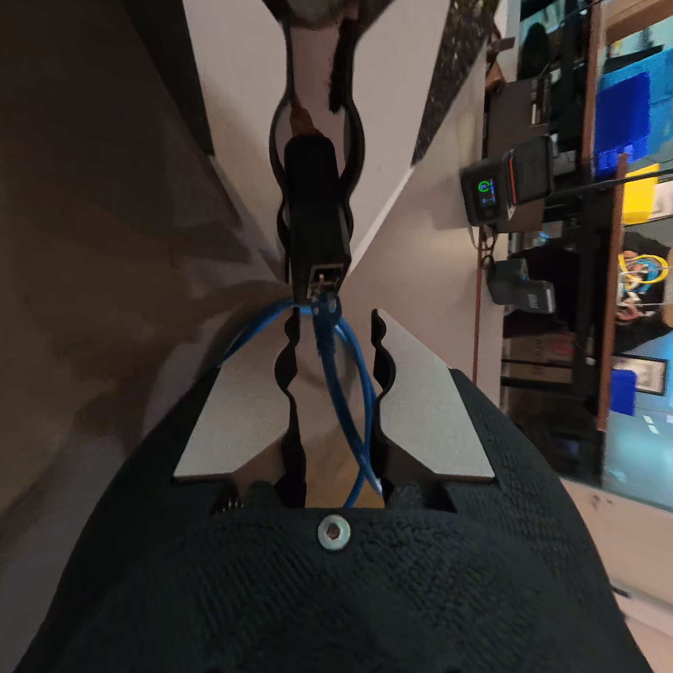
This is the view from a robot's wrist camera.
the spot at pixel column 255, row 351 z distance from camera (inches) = 4.0
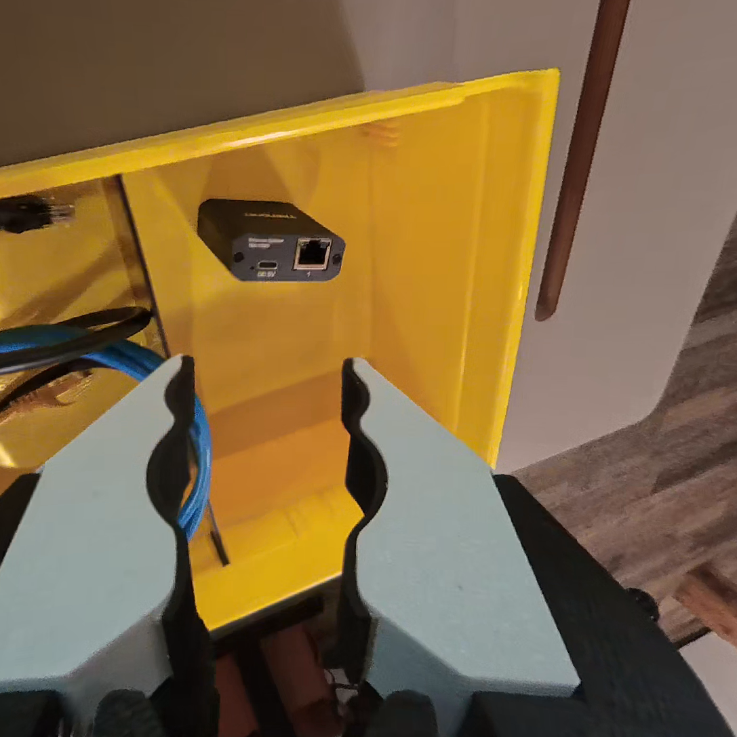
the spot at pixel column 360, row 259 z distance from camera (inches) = 12.4
